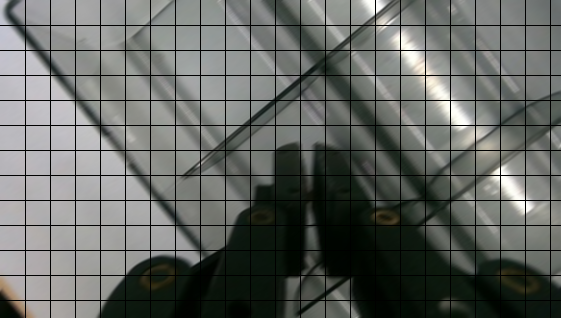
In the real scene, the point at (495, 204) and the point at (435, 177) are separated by 26 mm, point to point.
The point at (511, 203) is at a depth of 118 mm.
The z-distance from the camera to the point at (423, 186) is 119 mm.
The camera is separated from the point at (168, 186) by 126 mm.
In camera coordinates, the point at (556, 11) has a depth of 111 mm.
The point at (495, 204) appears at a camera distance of 119 mm.
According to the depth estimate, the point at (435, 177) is 119 mm from the camera.
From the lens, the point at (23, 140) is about 127 mm away.
